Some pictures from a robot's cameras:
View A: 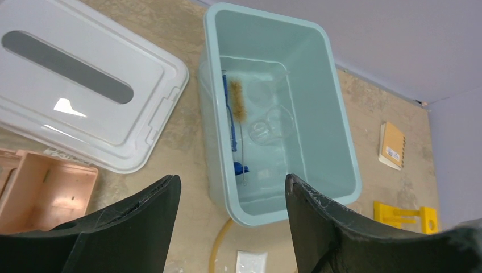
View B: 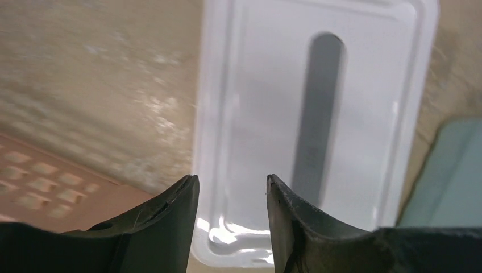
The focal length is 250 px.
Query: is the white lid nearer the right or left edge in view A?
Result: left
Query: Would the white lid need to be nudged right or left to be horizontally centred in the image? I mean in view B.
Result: left
